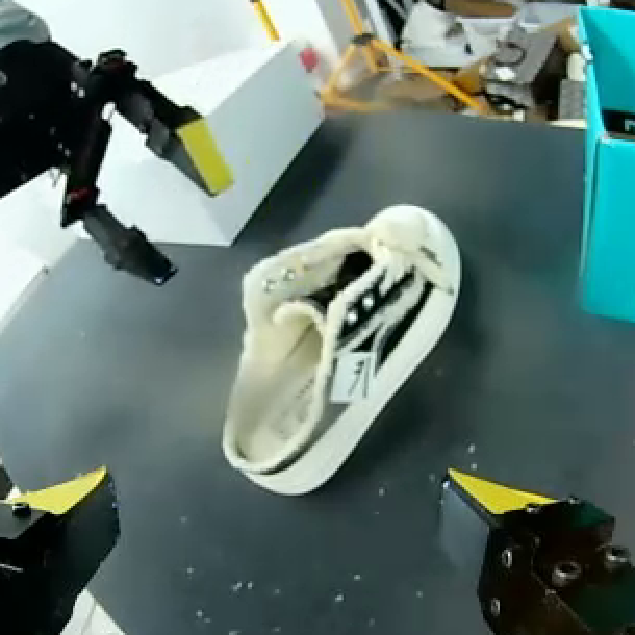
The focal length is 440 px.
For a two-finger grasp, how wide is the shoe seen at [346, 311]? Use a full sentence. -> Measured across, the shoe seen at [346, 311] comes to 0.131 meters.
